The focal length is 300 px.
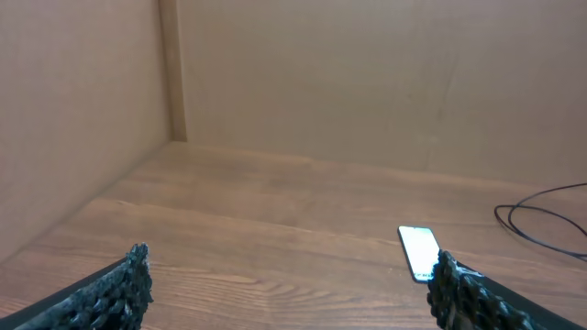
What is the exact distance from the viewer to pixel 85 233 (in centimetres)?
61.8

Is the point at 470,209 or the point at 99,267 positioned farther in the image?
the point at 470,209

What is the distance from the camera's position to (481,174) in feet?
3.09

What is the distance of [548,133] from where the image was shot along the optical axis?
0.86 meters

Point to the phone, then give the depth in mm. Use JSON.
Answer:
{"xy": [419, 250], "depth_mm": 621}

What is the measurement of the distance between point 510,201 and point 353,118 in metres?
0.50

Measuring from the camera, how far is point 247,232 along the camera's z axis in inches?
25.62

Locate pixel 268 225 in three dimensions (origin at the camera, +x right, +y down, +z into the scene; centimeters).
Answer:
(-5.9, 13.6, 67.4)

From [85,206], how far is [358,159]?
2.525ft

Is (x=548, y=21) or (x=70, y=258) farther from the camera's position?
(x=548, y=21)

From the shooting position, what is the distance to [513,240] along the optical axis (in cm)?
67.4

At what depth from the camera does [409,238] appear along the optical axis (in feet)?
2.14

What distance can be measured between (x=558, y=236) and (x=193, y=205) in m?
0.87

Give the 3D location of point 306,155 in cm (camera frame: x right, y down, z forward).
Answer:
(4.2, -3.4, 101.1)

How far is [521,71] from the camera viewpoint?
0.80m

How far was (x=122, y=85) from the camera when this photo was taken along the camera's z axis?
0.79 metres

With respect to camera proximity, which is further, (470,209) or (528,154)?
(528,154)

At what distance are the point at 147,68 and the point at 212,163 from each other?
341mm
